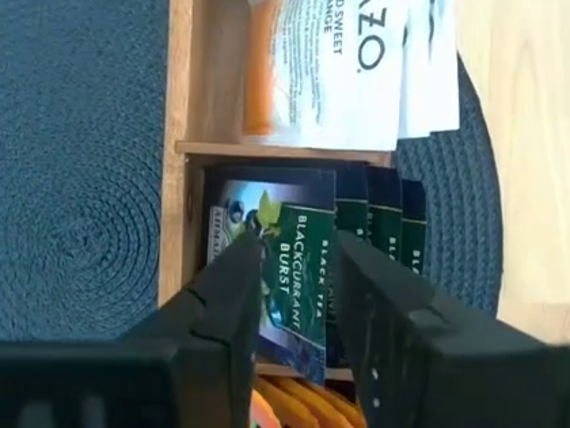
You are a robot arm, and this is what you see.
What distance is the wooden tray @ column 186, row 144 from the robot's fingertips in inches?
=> 2.3
